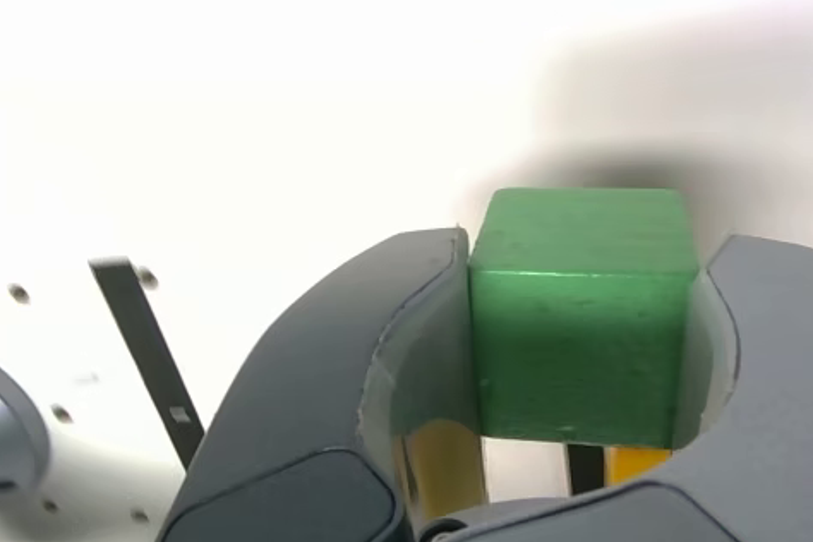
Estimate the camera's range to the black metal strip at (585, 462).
Around 30.1 cm.

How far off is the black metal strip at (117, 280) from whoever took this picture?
Depth: 28.5 cm.

